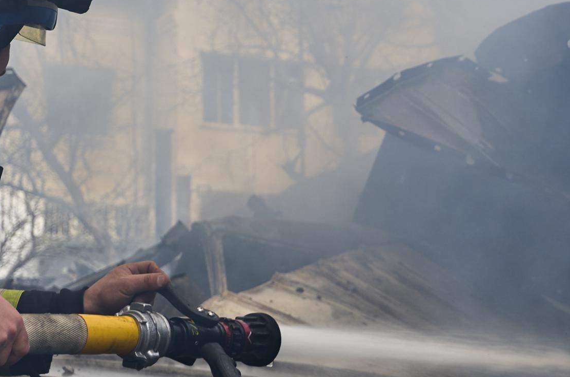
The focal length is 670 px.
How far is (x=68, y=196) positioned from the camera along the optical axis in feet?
45.5

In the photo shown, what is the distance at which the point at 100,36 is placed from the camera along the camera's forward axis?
48.6 feet

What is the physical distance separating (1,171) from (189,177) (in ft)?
41.2

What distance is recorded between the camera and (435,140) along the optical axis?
5709 mm

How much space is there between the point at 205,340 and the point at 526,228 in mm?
4467

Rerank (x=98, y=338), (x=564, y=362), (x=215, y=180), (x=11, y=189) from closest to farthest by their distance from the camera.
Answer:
(x=98, y=338) < (x=564, y=362) < (x=11, y=189) < (x=215, y=180)

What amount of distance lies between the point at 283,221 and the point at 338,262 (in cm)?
147

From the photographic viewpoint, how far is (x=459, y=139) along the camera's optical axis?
563 centimetres

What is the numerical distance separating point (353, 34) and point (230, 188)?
4085mm

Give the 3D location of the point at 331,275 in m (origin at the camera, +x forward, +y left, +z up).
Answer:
(5.61, -0.38, -0.72)

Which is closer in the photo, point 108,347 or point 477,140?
point 108,347

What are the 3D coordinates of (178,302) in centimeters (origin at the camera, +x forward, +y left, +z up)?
(166, 27, -28)

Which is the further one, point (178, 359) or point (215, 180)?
point (215, 180)

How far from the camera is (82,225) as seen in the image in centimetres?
1169

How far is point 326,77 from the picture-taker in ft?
46.3

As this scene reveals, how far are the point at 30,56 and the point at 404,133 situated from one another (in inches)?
399

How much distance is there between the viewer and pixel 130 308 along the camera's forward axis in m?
1.61

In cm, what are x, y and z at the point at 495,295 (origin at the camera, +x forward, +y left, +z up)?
(589, -178, -90)

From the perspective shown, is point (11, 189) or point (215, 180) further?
point (215, 180)

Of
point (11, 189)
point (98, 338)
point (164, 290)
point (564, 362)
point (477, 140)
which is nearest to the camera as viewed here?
point (98, 338)

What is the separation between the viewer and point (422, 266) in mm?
6297

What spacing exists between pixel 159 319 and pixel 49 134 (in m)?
12.9

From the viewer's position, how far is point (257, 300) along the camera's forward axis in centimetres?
487
